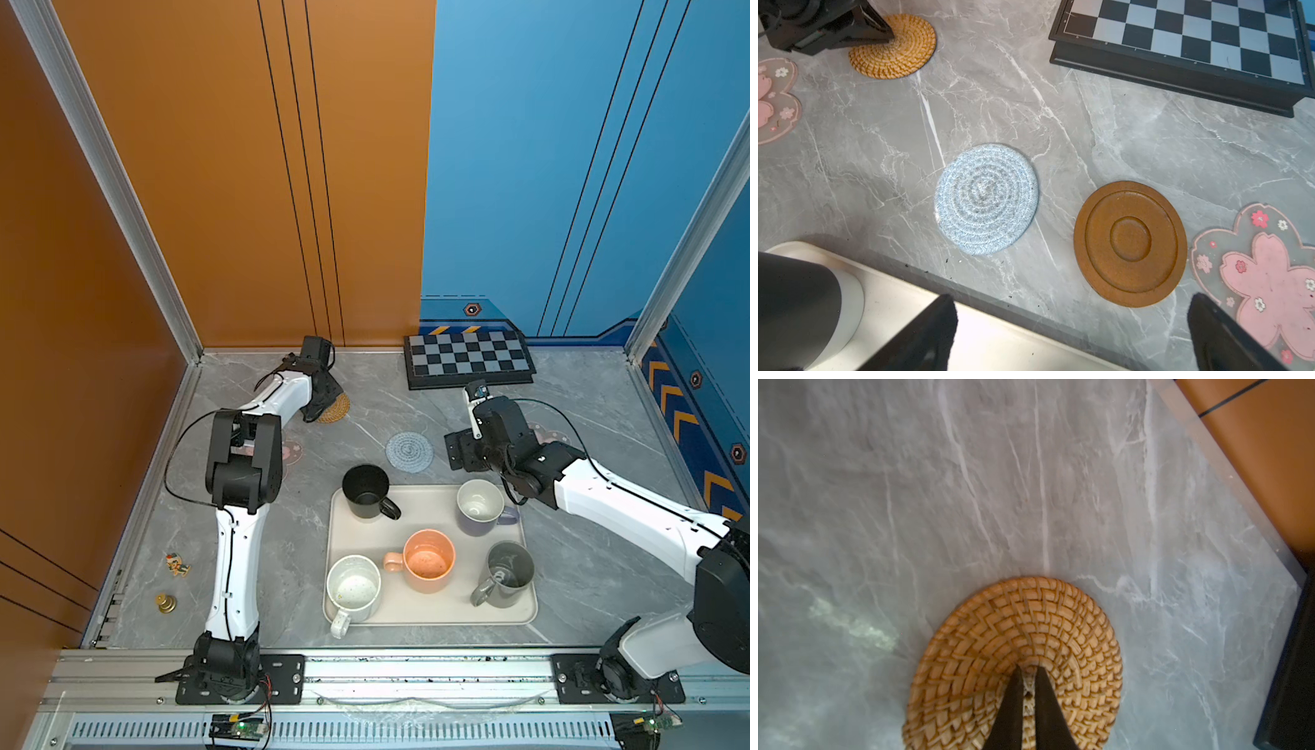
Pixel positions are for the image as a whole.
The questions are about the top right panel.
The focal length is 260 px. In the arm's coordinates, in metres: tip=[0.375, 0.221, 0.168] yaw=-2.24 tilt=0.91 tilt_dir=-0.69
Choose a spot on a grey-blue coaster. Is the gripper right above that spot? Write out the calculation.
Grey-blue coaster: pixel (986, 198)
Spot straight below the gripper: (1065, 297)
Offset right in the image ≈ -0.081 m
Offset up in the image ≈ 0.086 m
Image right, in the arm's axes = (cos(yaw), sin(yaw)) = (cos(-2.24), sin(-2.24)) = (-0.620, -0.784)
Image up, in the arm's axes = (-sin(yaw), cos(yaw)) = (0.784, -0.620)
Move = offset right * image right + offset up * image up = -0.081 * (-0.620, -0.784) + 0.086 * (0.784, -0.620) = (0.118, 0.010) m
Target = tip + move = (0.375, 0.221) + (0.118, 0.010) = (0.493, 0.231) m
Length of the move = sqrt(0.118^2 + 0.010^2) = 0.118 m
Lined up (within 0.02 m)? 0.118 >= 0.02, so no
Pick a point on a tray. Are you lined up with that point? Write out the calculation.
Tray: pixel (991, 354)
Spot straight below the gripper: (1065, 297)
Offset right in the image ≈ -0.062 m
Offset up in the image ≈ -0.038 m
Image right, in the arm's axes = (cos(yaw), sin(yaw)) = (cos(-2.24), sin(-2.24)) = (-0.620, -0.784)
Image up, in the arm's axes = (-sin(yaw), cos(yaw)) = (0.784, -0.620)
Move = offset right * image right + offset up * image up = -0.062 * (-0.620, -0.784) + (-0.038) * (0.784, -0.620) = (0.009, 0.072) m
Target = tip + move = (0.375, 0.221) + (0.009, 0.072) = (0.384, 0.293) m
Length of the move = sqrt(0.009^2 + 0.072^2) = 0.073 m
Lined up (within 0.02 m)? 0.073 >= 0.02, so no
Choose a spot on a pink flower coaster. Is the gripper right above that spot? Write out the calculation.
Pink flower coaster: pixel (1276, 287)
Spot straight below the gripper: (1065, 297)
Offset right in the image ≈ 0.200 m
Offset up in the image ≈ 0.005 m
Image right, in the arm's axes = (cos(yaw), sin(yaw)) = (cos(-2.24), sin(-2.24)) = (-0.620, -0.784)
Image up, in the arm's axes = (-sin(yaw), cos(yaw)) = (0.784, -0.620)
Move = offset right * image right + offset up * image up = 0.200 * (-0.620, -0.784) + 0.005 * (0.784, -0.620) = (-0.120, -0.160) m
Target = tip + move = (0.375, 0.221) + (-0.120, -0.160) = (0.255, 0.061) m
Length of the move = sqrt((-0.120)^2 + (-0.160)^2) = 0.200 m
Lined up (within 0.02 m)? 0.200 >= 0.02, so no
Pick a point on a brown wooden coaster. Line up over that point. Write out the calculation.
Brown wooden coaster: pixel (1130, 243)
Spot straight below the gripper: (1065, 297)
Offset right in the image ≈ 0.063 m
Offset up in the image ≈ 0.044 m
Image right, in the arm's axes = (cos(yaw), sin(yaw)) = (cos(-2.24), sin(-2.24)) = (-0.620, -0.784)
Image up, in the arm's axes = (-sin(yaw), cos(yaw)) = (0.784, -0.620)
Move = offset right * image right + offset up * image up = 0.063 * (-0.620, -0.784) + 0.044 * (0.784, -0.620) = (-0.005, -0.077) m
Target = tip + move = (0.375, 0.221) + (-0.005, -0.077) = (0.370, 0.144) m
Length of the move = sqrt((-0.005)^2 + (-0.077)^2) = 0.077 m
Lined up before the move (within 0.02 m)? 0.077 >= 0.02, so no
